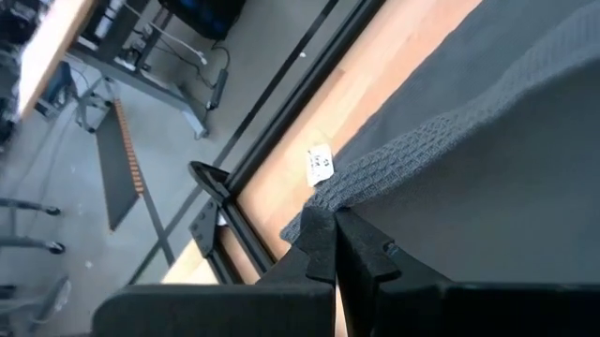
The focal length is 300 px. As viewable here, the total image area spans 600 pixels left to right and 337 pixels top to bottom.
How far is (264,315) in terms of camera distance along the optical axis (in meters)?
0.035

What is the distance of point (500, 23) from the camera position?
0.268 m

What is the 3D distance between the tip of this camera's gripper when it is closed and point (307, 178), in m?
0.255

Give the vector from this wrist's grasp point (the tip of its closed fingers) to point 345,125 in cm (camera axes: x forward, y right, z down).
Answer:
(24.3, 4.0, -7.2)

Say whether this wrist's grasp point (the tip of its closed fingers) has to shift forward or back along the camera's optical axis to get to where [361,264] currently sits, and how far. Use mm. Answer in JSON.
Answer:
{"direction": "back", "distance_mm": 42}

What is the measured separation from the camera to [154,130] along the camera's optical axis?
2551 mm

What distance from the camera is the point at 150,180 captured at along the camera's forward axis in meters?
2.365

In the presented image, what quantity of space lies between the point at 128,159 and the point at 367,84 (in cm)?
282.1

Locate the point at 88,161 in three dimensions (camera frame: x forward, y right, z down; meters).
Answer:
(3.218, -2.290, -0.104)

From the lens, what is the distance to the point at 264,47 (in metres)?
1.995

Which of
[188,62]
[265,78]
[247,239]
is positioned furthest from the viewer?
[188,62]

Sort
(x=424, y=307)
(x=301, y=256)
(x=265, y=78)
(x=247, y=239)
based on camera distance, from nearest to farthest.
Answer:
(x=424, y=307)
(x=301, y=256)
(x=247, y=239)
(x=265, y=78)

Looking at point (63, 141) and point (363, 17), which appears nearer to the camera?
point (363, 17)

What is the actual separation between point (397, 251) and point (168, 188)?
233.5cm

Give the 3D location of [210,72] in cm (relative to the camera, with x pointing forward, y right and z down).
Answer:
(227.6, -69.3, -74.3)

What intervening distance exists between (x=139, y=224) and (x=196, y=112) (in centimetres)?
95.0

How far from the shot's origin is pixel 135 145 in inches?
105.66

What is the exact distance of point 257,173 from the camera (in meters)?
0.415

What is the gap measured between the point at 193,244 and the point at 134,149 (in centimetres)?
262.1

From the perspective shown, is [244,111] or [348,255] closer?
[348,255]

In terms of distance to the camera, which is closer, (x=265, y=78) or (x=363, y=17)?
(x=363, y=17)

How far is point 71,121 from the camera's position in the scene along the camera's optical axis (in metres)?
3.889

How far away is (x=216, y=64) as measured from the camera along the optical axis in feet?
7.432

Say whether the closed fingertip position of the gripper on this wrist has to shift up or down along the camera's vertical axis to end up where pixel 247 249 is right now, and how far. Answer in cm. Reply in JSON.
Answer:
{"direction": "down", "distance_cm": 7.3}

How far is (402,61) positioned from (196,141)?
2.004m

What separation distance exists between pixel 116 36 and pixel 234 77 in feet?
2.806

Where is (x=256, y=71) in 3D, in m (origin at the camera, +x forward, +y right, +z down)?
(1.971, -0.300, -0.648)
